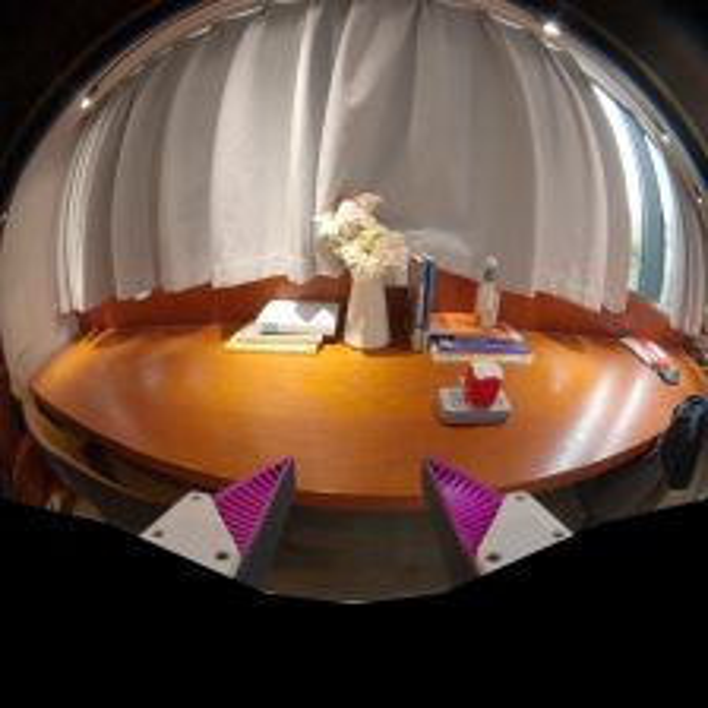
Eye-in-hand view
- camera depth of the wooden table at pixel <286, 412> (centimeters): 50.8
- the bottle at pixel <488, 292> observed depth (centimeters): 66.0
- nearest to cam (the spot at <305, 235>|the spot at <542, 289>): spot at <305, 235>
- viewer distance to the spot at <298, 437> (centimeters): 45.0
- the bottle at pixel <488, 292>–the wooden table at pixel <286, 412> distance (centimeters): 57.6
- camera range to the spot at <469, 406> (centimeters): 46.0
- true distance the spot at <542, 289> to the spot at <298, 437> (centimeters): 85.3
